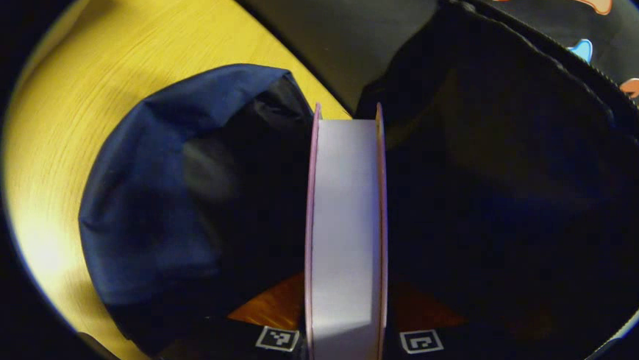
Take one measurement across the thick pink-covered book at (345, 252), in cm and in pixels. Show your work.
Real size ≈ 3.7 cm
Edge pixels: (305, 252), (387, 252)
Size in pixels = 387 - 305 = 82 px
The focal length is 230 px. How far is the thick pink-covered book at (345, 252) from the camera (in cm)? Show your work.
Depth = focal length * real size / size in pixels = 230 * 3.7 / 82 = 10.4 cm
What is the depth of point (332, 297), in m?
0.093
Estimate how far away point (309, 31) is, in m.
0.308
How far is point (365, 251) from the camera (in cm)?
10.1
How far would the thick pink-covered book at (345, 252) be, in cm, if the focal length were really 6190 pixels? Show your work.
Depth = focal length * real size / size in pixels = 6190 * 3.7 / 82 = 279.3 cm
